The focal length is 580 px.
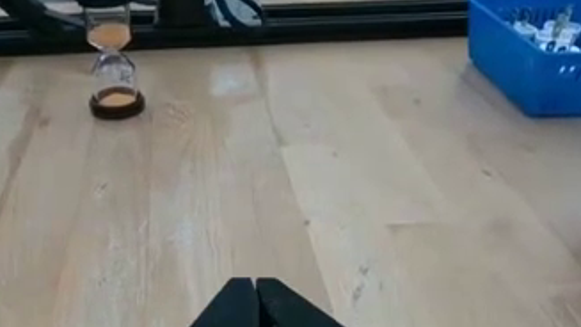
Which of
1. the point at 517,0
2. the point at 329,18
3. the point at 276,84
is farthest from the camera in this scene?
the point at 329,18

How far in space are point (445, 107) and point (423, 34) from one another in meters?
0.17

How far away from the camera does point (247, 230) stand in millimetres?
346

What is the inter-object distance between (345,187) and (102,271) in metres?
0.17

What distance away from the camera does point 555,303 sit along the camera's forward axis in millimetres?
312

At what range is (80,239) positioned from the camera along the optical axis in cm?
32.6

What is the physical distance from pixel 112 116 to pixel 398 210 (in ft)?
0.77

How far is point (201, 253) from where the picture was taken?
1.062 ft

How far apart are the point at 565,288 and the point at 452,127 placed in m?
0.18

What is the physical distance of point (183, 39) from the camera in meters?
0.59

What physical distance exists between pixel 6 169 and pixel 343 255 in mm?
241

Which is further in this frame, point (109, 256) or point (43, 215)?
point (43, 215)

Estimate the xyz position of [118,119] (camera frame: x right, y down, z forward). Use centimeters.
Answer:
(-14.0, -3.6, 45.7)

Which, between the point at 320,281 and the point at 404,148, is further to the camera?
the point at 404,148

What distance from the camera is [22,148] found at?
41.1 cm

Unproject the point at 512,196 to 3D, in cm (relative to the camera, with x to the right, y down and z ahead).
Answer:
(13.9, 2.2, 39.4)

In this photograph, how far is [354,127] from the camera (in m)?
0.47

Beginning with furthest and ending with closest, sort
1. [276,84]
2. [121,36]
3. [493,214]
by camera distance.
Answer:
[276,84] → [121,36] → [493,214]

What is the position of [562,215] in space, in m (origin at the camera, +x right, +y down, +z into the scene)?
(0.162, 0.033, 0.378)

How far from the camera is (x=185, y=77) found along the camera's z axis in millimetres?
537

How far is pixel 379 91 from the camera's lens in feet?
1.72

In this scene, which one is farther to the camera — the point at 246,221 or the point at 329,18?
the point at 329,18

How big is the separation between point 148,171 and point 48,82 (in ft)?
0.63
